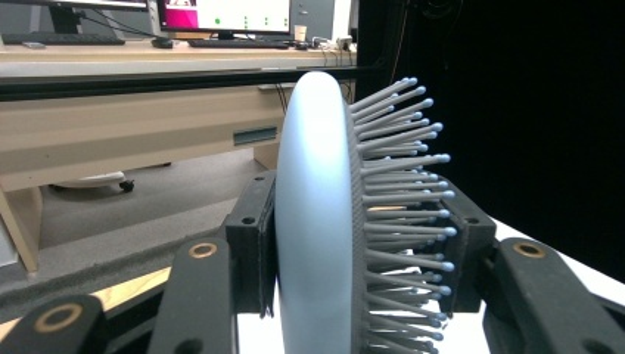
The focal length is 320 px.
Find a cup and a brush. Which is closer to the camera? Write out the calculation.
Cup: pixel (302, 33), depth ≈ 183.1 cm
Brush: pixel (373, 236), depth ≈ 8.8 cm
Depths: 8.8 < 183.1
Answer: brush
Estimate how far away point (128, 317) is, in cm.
6.6
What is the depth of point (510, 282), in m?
0.07
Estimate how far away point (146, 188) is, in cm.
172.1
